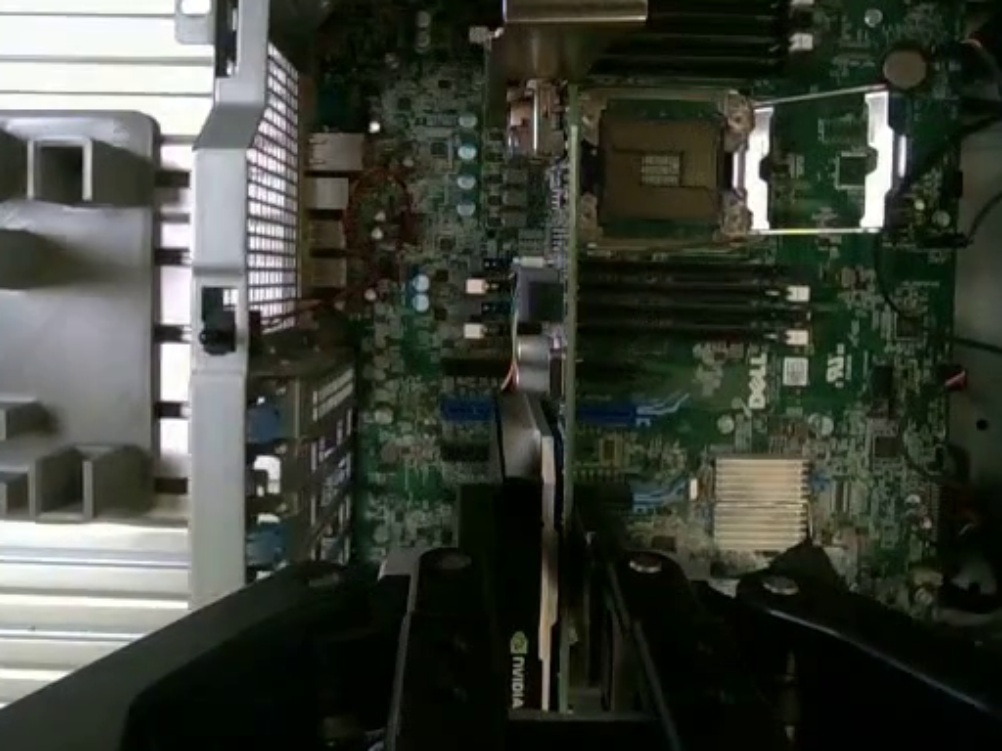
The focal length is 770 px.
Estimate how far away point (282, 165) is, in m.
0.309
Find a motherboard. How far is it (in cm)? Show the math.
Position in the image: (762, 405)
Endpoints: (325, 271), (952, 299)
Apparent span = sqrt((952 - 325)^2 + (299 - 271)^2) = 628 px
Real span ≈ 29.6 cm
Distance from the camera = focal length * real span / apparent span = 770 * 29.6 / 628 = 36.3 cm
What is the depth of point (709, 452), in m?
0.367
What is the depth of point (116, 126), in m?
0.388
